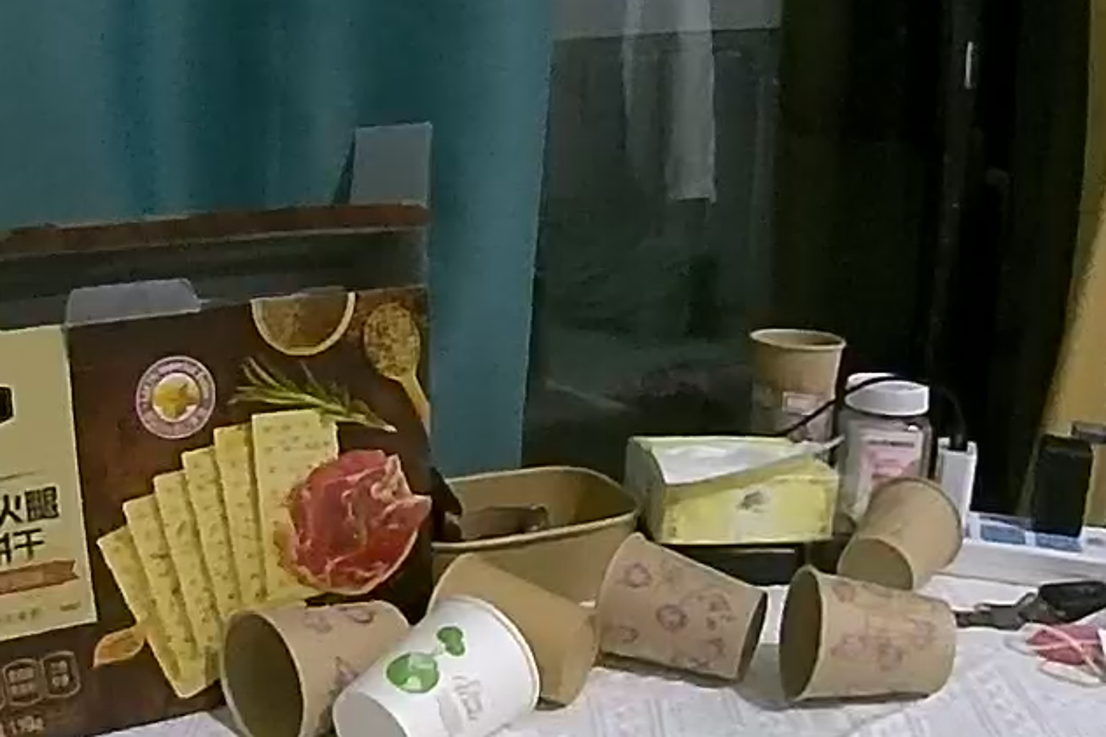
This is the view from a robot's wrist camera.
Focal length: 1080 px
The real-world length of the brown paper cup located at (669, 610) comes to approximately 9.1 cm.
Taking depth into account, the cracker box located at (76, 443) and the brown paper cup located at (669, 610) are 32.4 cm apart.
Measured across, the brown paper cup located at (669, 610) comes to 6.1 cm.
